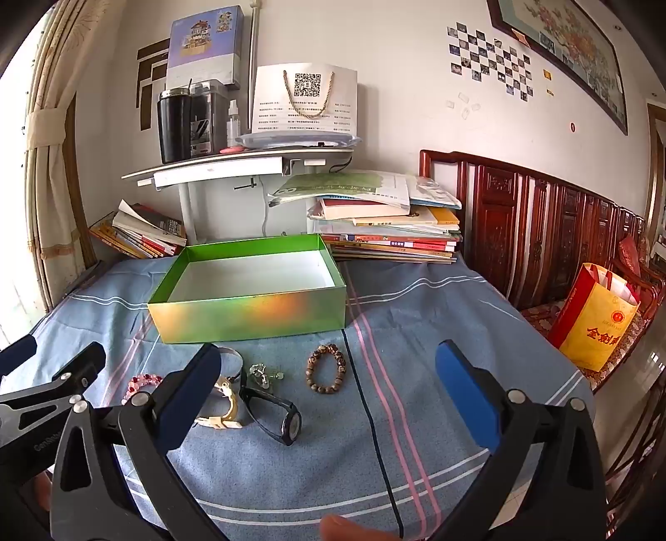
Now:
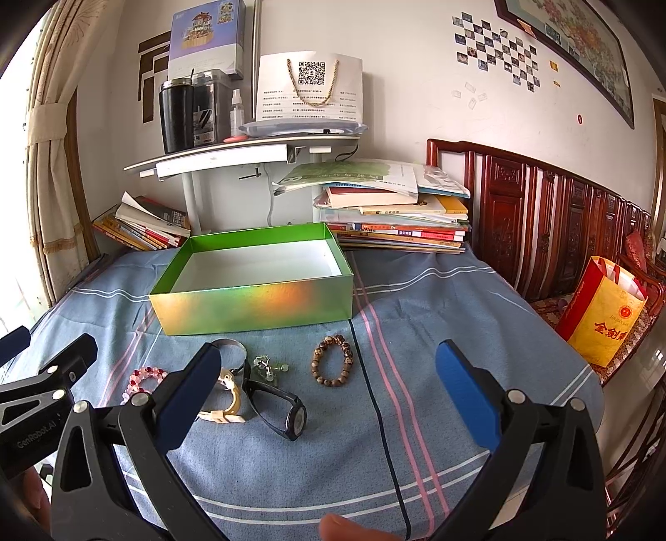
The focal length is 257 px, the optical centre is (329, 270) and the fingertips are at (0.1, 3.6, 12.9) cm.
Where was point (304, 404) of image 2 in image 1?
[298, 410]
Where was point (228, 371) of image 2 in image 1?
[225, 378]
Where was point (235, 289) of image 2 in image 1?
[232, 299]
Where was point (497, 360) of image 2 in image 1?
[487, 366]
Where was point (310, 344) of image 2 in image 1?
[304, 353]
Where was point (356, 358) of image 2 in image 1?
[349, 366]
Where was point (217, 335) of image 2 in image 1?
[214, 343]
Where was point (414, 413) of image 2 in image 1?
[405, 419]
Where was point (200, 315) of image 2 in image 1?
[196, 324]
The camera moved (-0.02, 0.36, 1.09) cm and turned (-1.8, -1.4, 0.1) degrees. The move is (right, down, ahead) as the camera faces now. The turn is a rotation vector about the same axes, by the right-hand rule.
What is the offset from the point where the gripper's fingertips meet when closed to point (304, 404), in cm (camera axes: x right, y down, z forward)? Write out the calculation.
Match in image 1: (298, 410)
Lens distortion: too large to triangulate
Estimated depth ≈ 23.7 cm
Right of the camera ≈ -2.6 cm
Down from the camera ≈ 13.8 cm
From the fingertips = (right, down, depth) - fingertips = (-2.6, 13.8, 23.7) - (0.1, 3.6, 12.9) = (-2.7, 10.2, 10.8) cm
Would closing now pinch that exact spot? no
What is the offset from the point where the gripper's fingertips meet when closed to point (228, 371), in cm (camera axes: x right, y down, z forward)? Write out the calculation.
Match in image 1: (225, 378)
Lens distortion: too large to triangulate
Estimated depth ≈ 26.3 cm
Right of the camera ≈ -11.7 cm
Down from the camera ≈ 11.6 cm
From the fingertips = (right, down, depth) - fingertips = (-11.7, 11.6, 26.3) - (0.1, 3.6, 12.9) = (-11.8, 8.0, 13.4) cm
Would closing now pinch that exact spot? no
